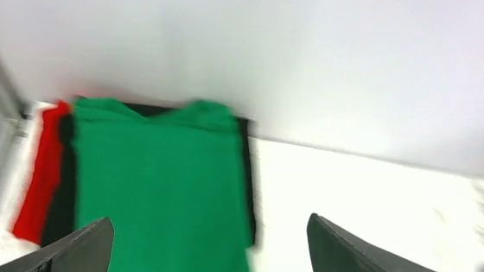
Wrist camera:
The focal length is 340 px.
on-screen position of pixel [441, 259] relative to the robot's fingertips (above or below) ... below
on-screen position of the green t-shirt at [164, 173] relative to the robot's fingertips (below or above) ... above
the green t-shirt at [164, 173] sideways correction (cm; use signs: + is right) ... -5.6
